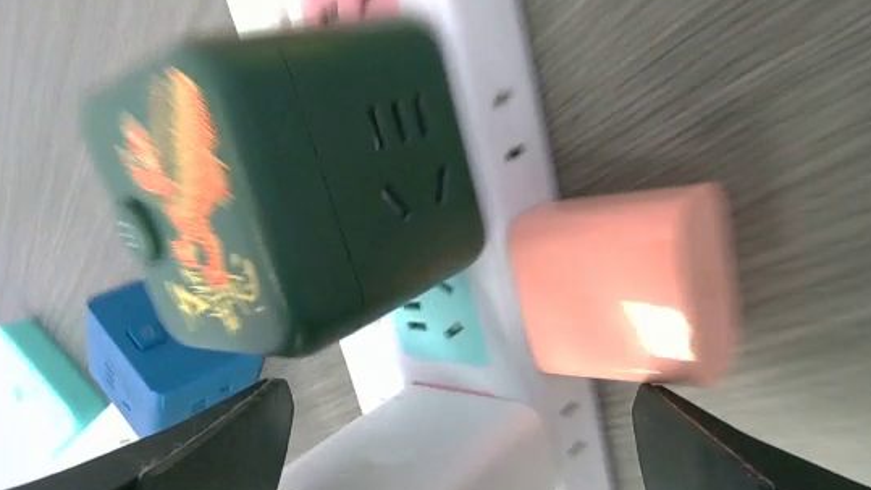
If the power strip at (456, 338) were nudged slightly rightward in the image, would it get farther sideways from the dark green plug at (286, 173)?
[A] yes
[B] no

A

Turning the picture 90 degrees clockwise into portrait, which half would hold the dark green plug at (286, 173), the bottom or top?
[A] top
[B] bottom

A

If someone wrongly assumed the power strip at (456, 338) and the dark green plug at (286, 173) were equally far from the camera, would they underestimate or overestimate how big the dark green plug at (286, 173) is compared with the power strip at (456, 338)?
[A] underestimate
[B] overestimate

B

